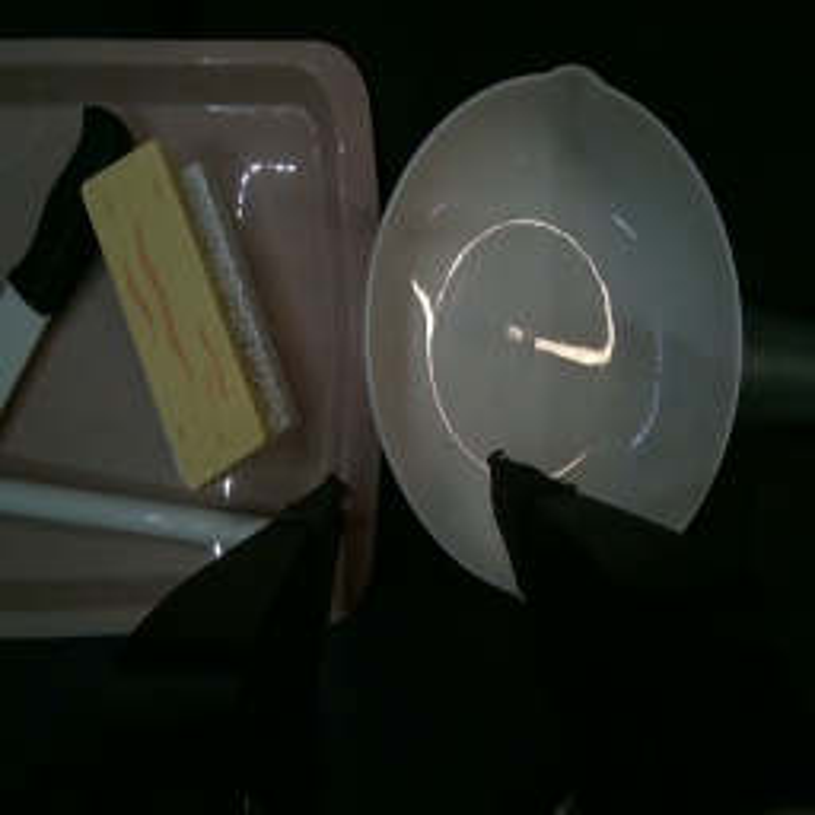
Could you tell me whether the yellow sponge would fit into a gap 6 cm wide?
yes
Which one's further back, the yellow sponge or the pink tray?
the pink tray
